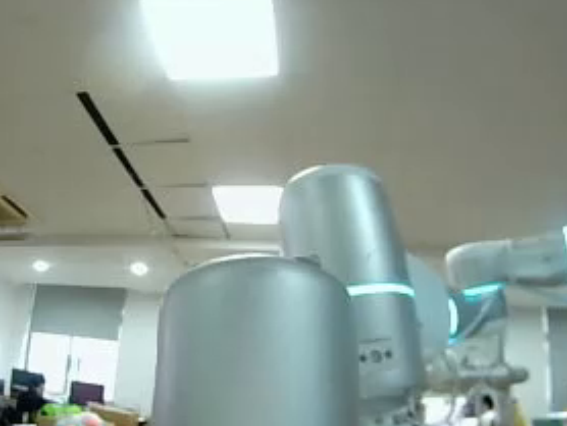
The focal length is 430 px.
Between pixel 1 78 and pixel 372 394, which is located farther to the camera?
pixel 1 78

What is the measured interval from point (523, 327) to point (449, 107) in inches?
150.36

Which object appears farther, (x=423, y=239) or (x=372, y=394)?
(x=423, y=239)

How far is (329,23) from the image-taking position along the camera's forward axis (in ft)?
6.411

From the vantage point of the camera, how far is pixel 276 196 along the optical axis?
11.528 ft

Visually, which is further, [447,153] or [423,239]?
[423,239]

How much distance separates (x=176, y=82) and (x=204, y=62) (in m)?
0.303

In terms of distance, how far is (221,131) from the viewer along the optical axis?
9.028 feet

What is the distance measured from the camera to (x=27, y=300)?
17.119 feet

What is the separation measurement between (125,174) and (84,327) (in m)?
2.792

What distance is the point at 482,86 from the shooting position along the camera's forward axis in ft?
7.263

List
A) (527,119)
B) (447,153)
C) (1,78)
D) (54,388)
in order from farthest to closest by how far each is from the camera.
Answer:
(54,388) → (447,153) → (527,119) → (1,78)

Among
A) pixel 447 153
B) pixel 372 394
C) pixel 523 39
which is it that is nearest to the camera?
pixel 372 394

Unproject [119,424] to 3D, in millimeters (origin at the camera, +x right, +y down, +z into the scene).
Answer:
(-1016, 1279, 2286)

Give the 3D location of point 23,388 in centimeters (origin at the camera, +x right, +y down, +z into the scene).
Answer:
(-329.7, 209.2, 439.9)

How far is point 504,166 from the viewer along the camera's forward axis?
9.360ft

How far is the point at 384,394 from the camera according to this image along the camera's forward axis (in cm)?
26.2

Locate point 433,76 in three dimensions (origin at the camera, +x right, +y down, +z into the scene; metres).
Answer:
(0.817, -0.775, 2.206)

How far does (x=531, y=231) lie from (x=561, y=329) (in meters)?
2.105

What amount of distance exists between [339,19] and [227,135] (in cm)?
115.8

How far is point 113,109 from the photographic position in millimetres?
2501

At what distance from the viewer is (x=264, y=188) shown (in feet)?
11.144

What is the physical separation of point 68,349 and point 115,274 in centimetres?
119.2
